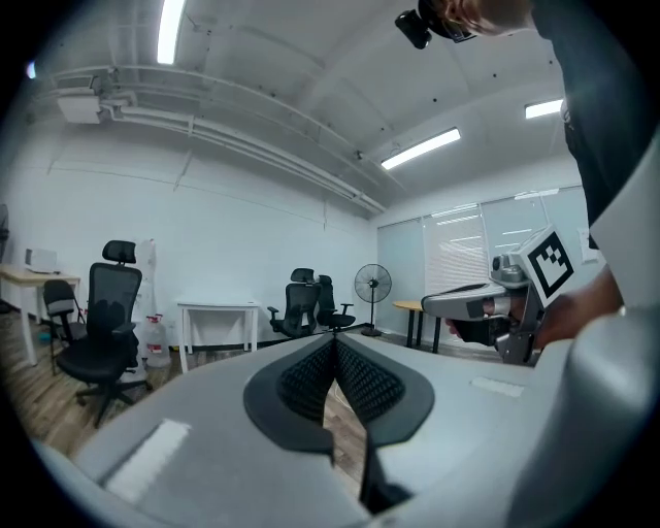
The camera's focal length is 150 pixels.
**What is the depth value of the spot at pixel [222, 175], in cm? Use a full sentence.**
Along the camera's viewing axis, the spot at pixel [222, 175] is 173.2 centimetres out.

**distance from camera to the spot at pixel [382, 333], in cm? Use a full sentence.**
The range from the camera to the spot at pixel [382, 333] is 289.2 centimetres.

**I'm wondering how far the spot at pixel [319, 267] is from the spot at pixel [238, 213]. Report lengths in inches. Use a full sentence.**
The spot at pixel [319, 267] lies at a distance from the spot at pixel [238, 213] of about 59.4 inches.

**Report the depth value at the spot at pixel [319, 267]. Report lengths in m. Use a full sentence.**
The spot at pixel [319, 267] lies at roughly 2.680 metres from the camera.

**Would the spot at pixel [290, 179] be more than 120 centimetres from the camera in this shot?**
yep

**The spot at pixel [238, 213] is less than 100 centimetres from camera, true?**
nope

